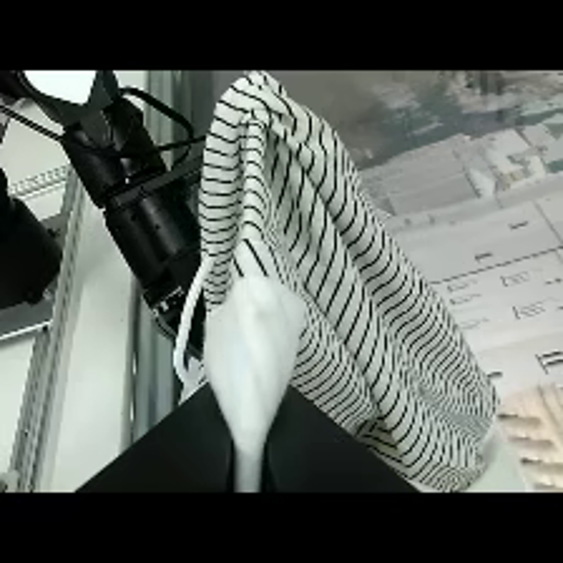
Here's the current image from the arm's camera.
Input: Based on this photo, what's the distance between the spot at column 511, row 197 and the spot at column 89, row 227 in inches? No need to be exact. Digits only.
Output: 19
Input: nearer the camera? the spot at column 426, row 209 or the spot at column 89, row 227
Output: spot at column 426, row 209
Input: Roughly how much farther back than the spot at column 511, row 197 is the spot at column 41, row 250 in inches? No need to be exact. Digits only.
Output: 5
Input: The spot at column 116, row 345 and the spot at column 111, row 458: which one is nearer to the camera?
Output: spot at column 111, row 458
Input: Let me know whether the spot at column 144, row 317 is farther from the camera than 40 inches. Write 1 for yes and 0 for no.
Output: 0
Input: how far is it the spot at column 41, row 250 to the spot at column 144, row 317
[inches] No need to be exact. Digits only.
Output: 6
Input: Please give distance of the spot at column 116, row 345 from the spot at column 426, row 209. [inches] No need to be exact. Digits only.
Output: 13
